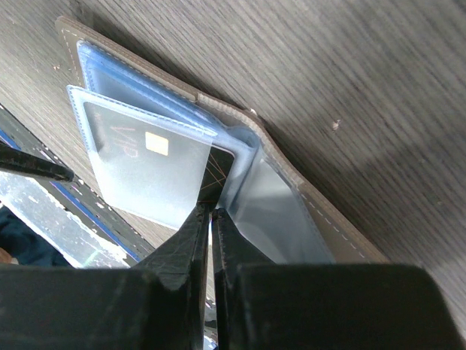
How far am I from the black credit card at 218,163, measured at the fingertips in cm? Just the number. -> 4
